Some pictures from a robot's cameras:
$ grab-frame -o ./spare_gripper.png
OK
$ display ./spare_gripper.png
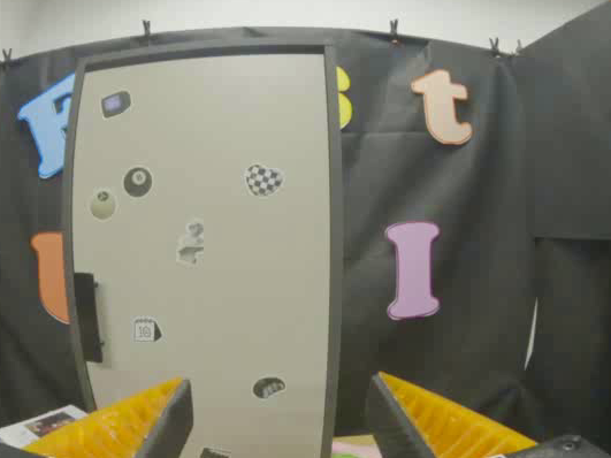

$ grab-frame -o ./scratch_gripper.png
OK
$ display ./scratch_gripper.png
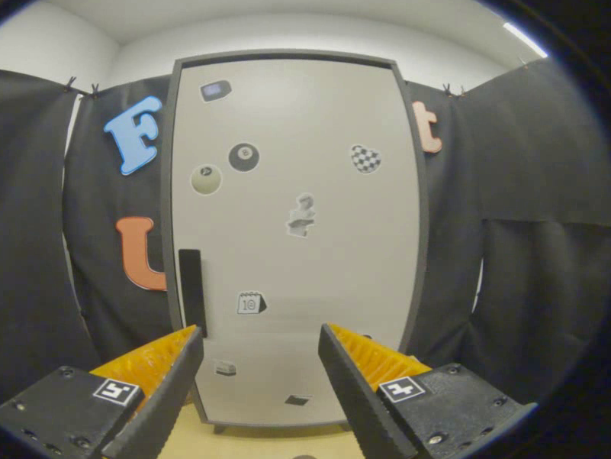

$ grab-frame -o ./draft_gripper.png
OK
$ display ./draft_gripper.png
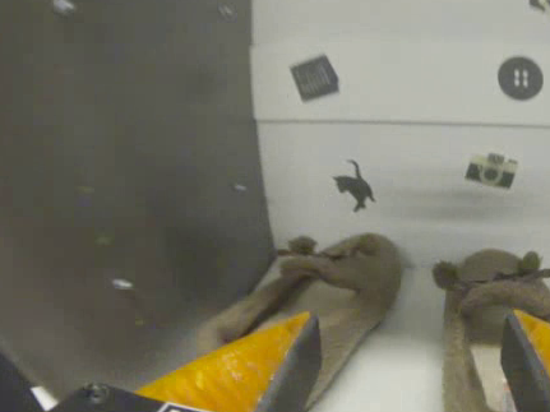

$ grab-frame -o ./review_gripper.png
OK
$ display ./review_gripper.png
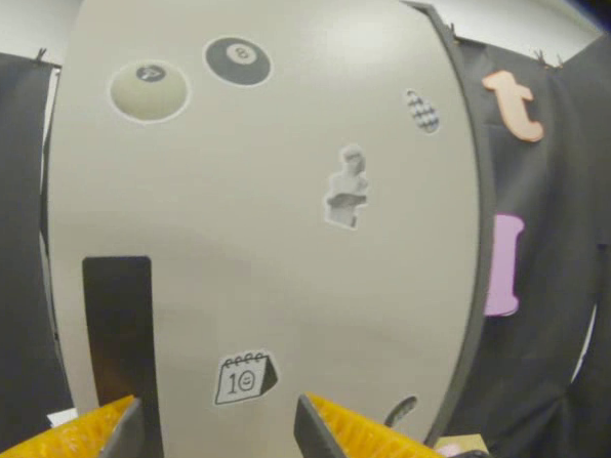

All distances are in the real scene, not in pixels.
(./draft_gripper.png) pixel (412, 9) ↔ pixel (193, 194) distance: 0.233 m.
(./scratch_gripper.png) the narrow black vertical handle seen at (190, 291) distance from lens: 0.337 m.
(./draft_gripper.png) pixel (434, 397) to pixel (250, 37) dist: 0.349 m.
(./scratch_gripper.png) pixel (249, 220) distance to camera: 0.344 m.
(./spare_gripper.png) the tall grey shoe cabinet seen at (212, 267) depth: 0.483 m.
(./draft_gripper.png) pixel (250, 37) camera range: 0.332 m.
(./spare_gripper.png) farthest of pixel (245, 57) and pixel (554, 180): Pixel (554, 180).
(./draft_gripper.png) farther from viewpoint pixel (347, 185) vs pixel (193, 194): Pixel (347, 185).
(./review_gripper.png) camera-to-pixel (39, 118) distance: 0.784 m.
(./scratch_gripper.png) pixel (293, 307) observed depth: 0.359 m.
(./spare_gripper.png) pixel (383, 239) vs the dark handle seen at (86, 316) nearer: The dark handle seen at (86, 316).
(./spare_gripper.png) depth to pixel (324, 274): 0.485 m.
